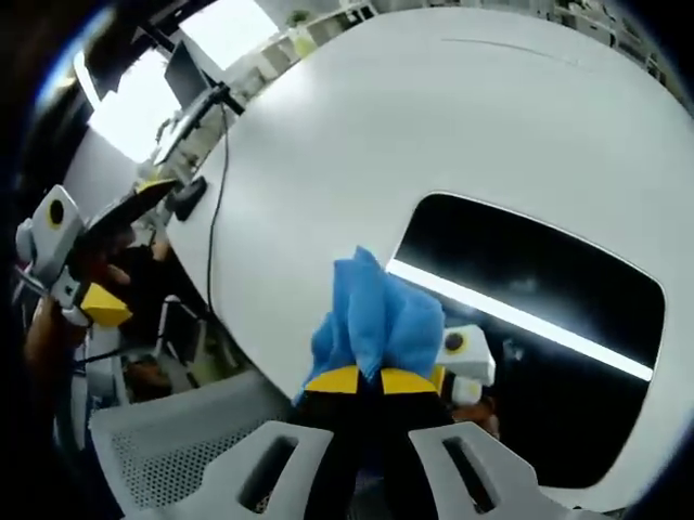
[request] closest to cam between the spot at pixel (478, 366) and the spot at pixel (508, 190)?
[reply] spot at pixel (478, 366)
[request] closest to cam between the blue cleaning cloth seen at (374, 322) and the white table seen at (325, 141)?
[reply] blue cleaning cloth
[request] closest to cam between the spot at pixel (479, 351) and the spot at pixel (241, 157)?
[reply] spot at pixel (479, 351)
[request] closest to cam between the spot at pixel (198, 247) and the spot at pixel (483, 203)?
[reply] spot at pixel (483, 203)
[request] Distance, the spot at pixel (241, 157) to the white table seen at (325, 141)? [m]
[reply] 0.191
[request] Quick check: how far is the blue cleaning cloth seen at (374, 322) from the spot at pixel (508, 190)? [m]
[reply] 0.134
